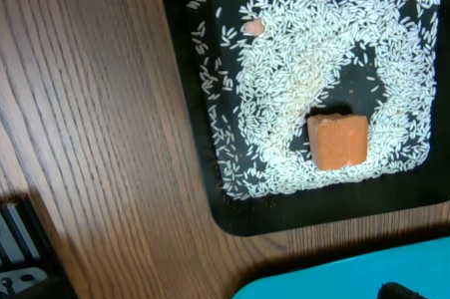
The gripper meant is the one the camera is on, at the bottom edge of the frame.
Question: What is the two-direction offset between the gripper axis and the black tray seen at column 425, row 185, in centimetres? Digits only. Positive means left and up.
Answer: (-16.5, -4.7)

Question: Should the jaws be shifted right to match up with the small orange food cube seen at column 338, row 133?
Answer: yes

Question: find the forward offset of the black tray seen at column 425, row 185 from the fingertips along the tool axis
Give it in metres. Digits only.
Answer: 0.164

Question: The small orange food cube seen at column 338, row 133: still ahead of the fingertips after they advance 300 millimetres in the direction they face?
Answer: no

